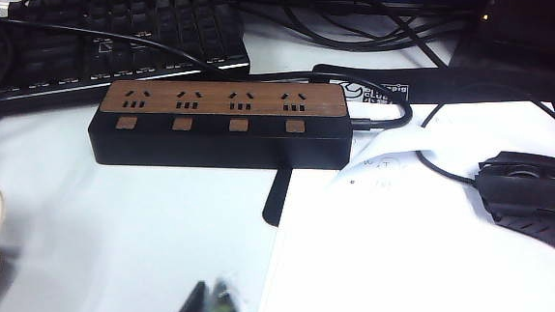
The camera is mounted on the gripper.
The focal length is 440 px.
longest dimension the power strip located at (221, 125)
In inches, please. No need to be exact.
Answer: 8 inches
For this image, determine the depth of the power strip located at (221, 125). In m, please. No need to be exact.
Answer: 0.33 meters
